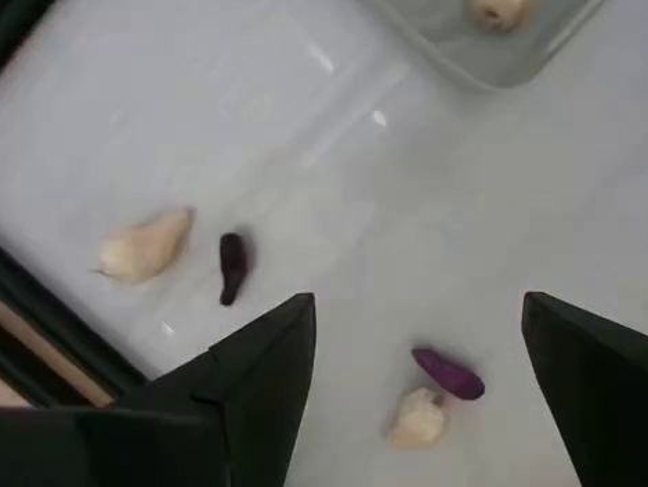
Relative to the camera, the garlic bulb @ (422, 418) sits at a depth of 32.3 cm.
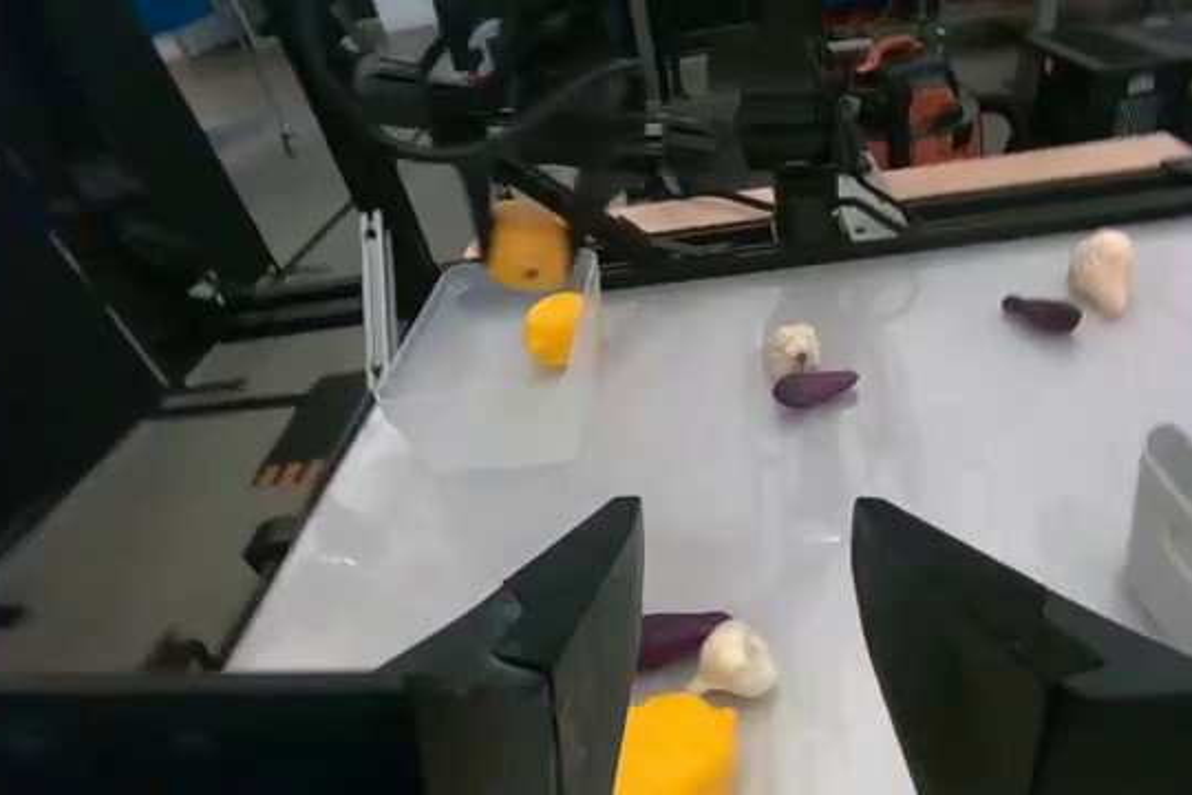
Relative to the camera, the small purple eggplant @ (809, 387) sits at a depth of 47.3 cm.
